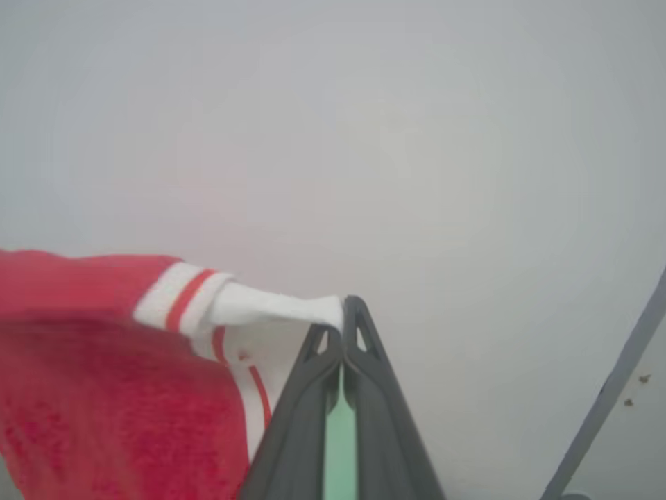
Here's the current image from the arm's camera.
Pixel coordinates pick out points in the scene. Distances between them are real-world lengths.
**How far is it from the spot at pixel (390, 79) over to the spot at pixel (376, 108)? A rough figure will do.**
3cm

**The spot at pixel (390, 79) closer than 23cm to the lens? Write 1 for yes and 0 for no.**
0

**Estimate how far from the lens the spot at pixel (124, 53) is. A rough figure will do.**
32cm

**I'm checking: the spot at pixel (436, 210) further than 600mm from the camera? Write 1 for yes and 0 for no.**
0

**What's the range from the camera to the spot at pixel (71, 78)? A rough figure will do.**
33cm

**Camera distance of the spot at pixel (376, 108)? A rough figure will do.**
31cm

